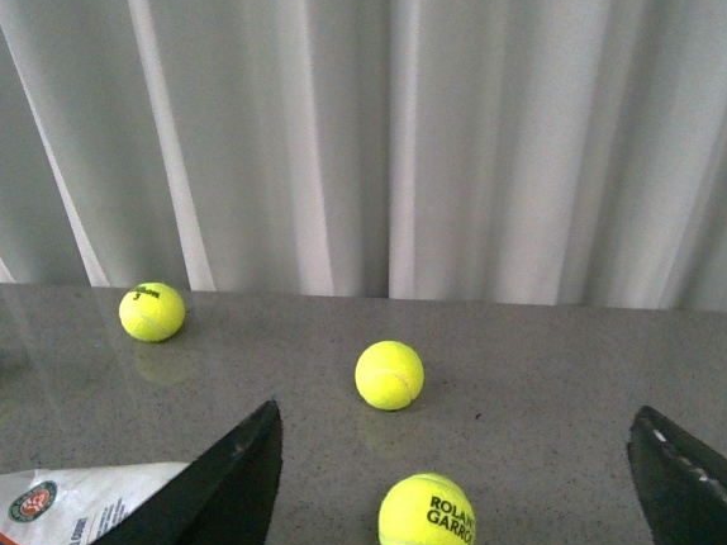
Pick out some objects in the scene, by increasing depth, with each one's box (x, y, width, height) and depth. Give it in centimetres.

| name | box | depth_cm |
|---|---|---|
| yellow tennis ball | [355, 341, 69, 70] | 47.1 |
| yellow tennis ball | [119, 283, 66, 59] | 56.6 |

